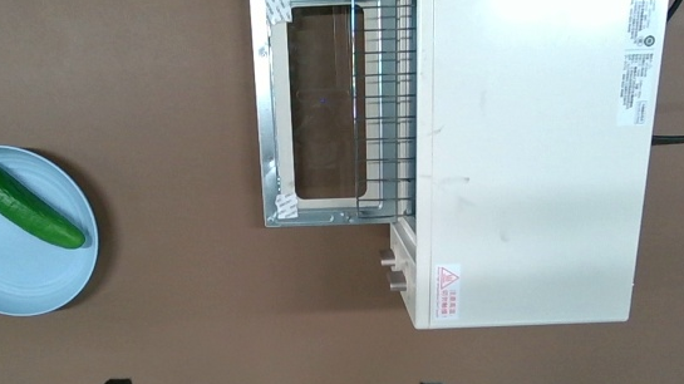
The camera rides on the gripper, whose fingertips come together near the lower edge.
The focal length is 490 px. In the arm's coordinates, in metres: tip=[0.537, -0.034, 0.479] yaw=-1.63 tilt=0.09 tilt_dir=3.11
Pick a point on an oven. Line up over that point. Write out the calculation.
Oven: at (522, 116)
Where the gripper would land: (308, 175)
Gap right in the picture ≈ 0.186 m
Gap up in the picture ≈ 0.076 m
Picture right, in the arm's axes = (cos(yaw), sin(yaw)) = (cos(-1.63), sin(-1.63)) = (-0.059, -0.998)
Picture up, in the arm's axes = (-sin(yaw), cos(yaw)) = (0.998, -0.059)
Move = gap right × picture right + gap up × picture up = 0.186 × (-0.059, -0.998) + 0.076 × (0.998, -0.059) = (0.065, -0.190) m
Target = tip + move = (0.537, -0.034) + (0.065, -0.190) = (0.602, -0.224) m
Distance to move = √(0.065² + (-0.190)²) = 0.201 m
Lined up before the move (within 0.02 m)? 0.201 ≥ 0.02, so no
